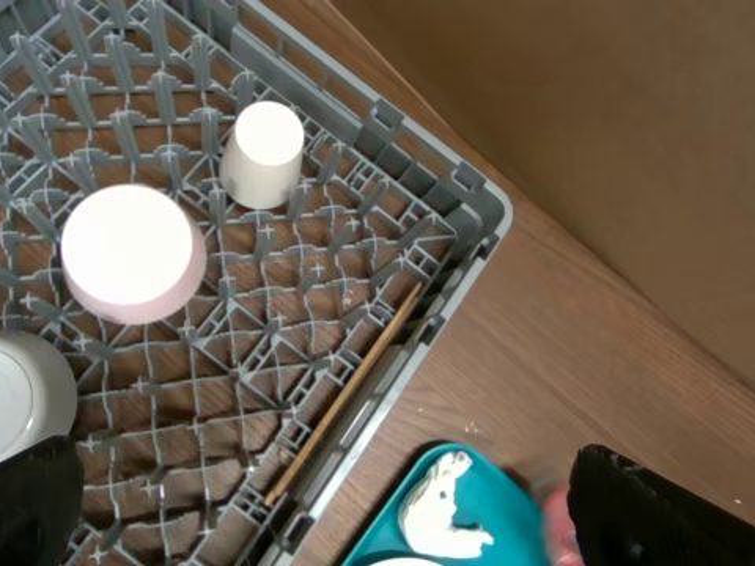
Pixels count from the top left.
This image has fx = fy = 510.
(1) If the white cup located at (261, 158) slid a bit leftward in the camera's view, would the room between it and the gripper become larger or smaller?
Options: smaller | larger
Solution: larger
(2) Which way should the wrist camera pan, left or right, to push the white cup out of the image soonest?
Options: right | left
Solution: right
